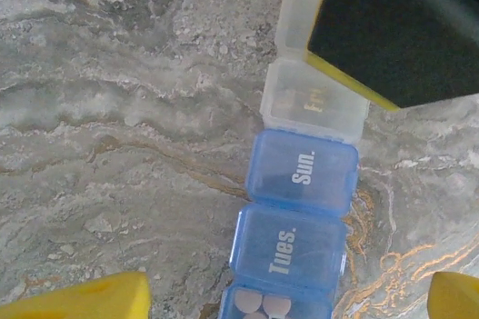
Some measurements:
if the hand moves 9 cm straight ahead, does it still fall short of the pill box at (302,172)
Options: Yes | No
No
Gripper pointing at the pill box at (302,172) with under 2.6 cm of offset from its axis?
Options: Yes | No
Yes
